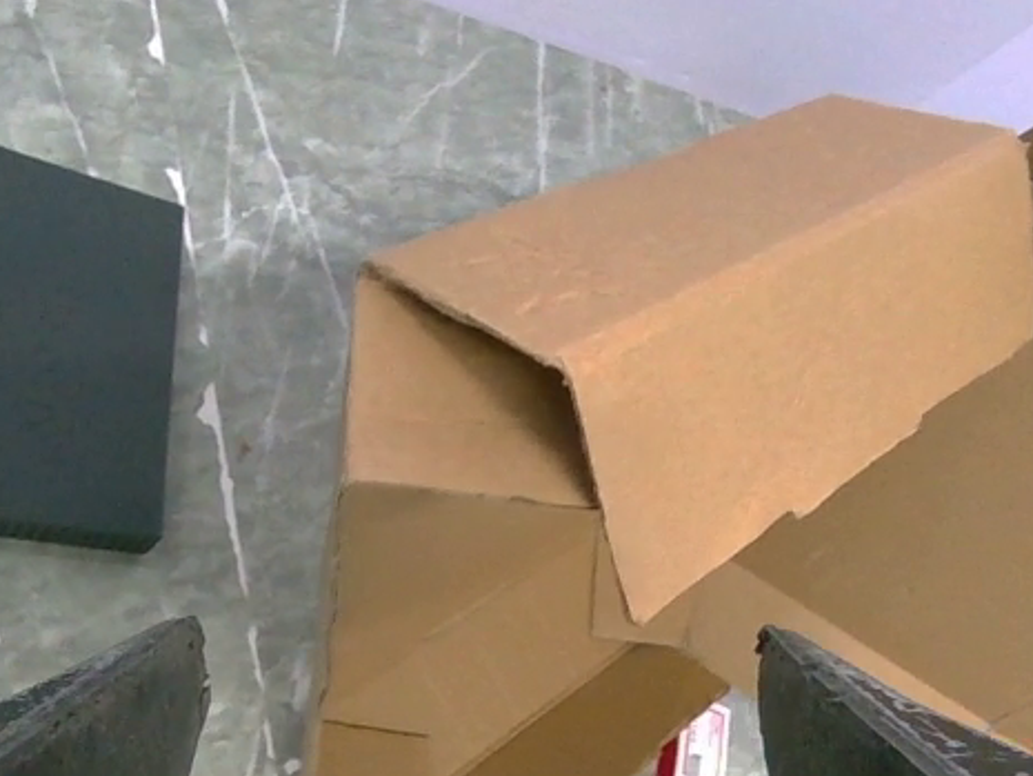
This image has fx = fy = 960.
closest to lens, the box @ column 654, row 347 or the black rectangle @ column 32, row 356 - The box
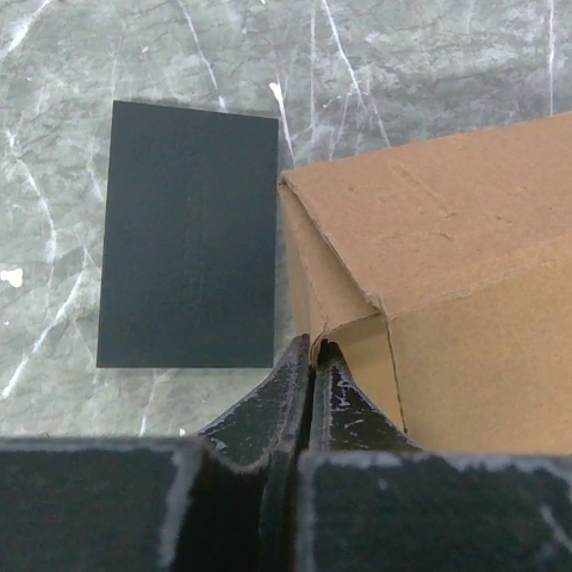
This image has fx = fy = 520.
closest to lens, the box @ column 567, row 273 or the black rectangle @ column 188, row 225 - The box
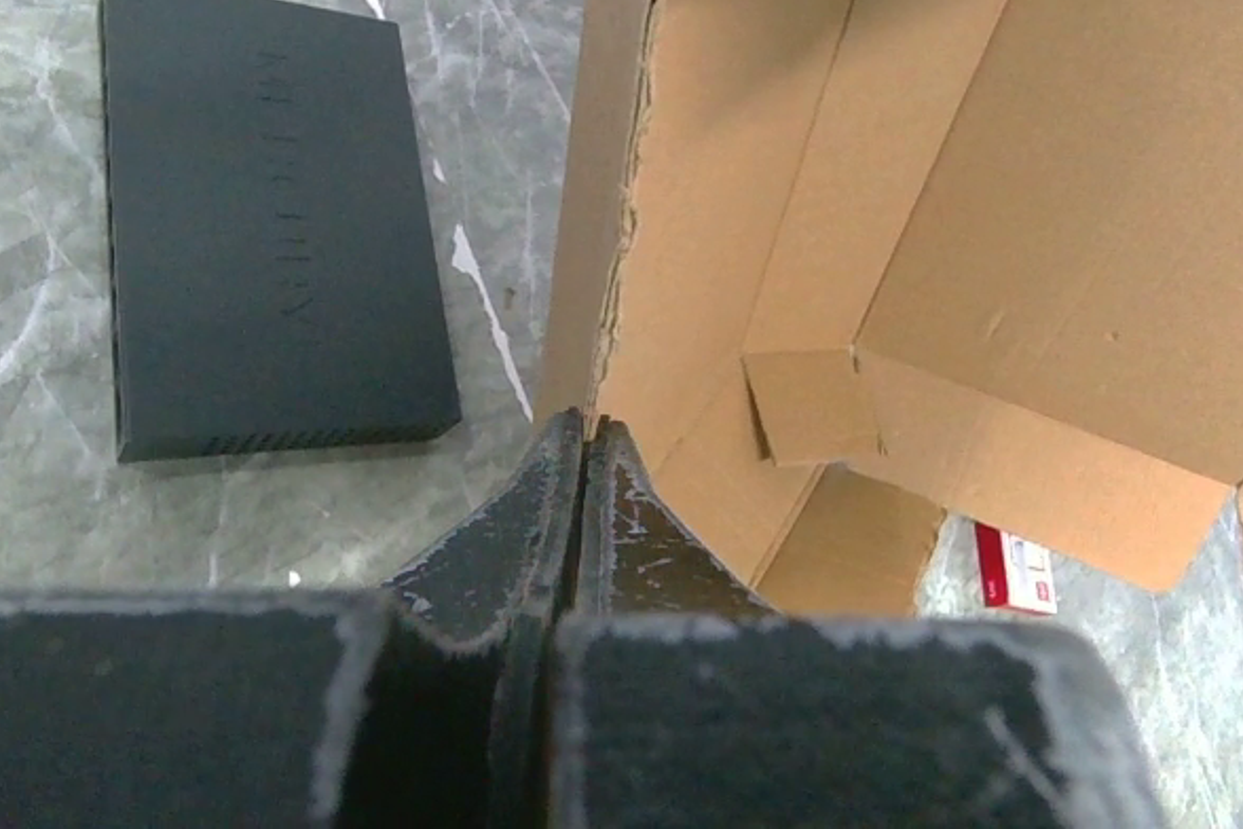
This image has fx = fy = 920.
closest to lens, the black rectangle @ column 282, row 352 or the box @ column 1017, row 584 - The black rectangle
